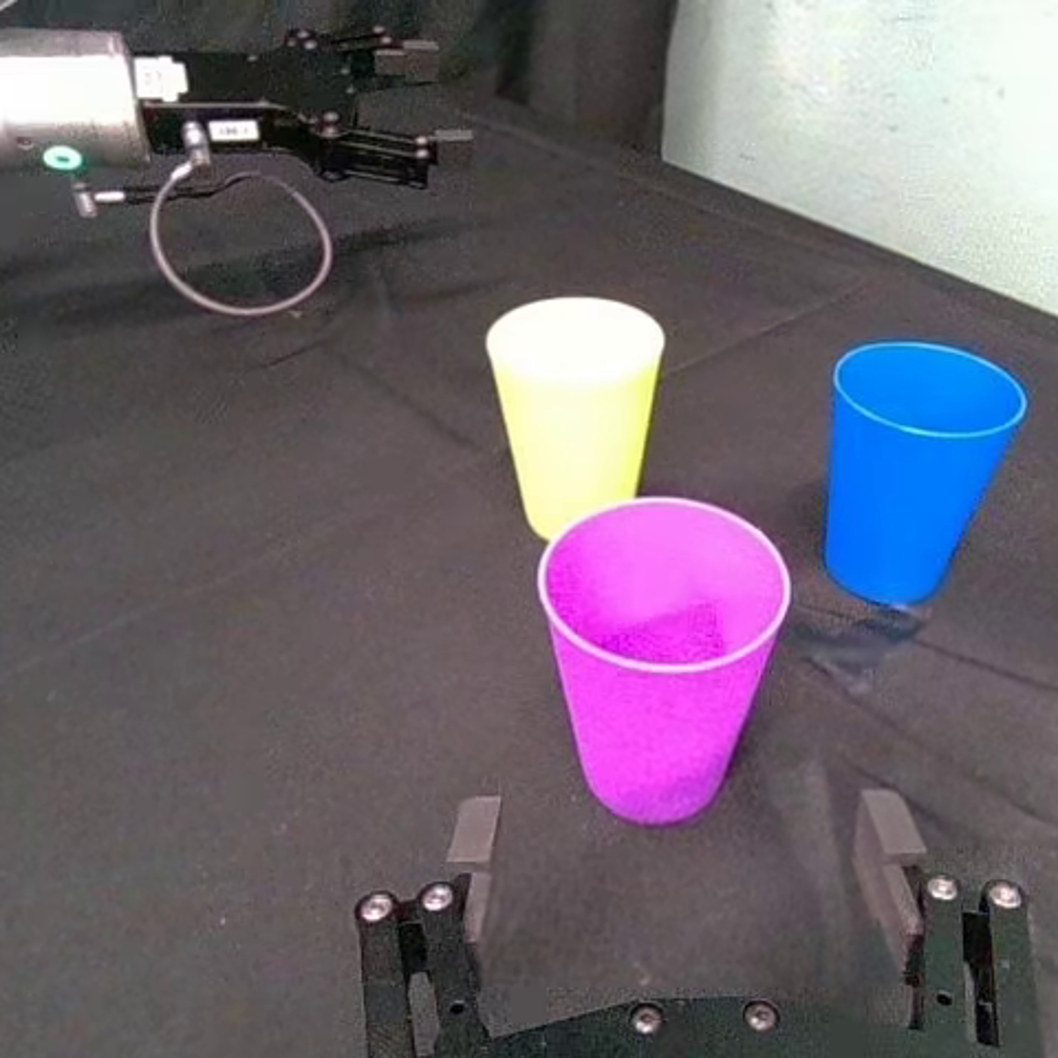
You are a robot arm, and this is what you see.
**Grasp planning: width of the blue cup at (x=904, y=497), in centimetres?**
5.3 centimetres

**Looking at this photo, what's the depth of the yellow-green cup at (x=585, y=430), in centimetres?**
30.5 centimetres

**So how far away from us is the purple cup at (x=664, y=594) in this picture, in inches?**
10.3 inches

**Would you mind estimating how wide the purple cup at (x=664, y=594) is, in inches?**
2.2 inches

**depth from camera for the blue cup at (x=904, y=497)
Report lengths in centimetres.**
29.1 centimetres

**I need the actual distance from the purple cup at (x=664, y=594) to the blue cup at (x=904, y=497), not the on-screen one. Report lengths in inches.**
3.6 inches

